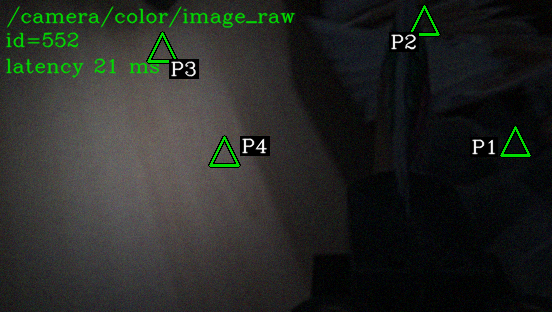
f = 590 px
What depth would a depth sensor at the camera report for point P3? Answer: 350 millimeters
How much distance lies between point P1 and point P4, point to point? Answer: 141 millimeters
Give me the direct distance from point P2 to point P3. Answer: 151 millimeters
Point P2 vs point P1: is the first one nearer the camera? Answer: nope
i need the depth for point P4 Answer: 294 millimeters
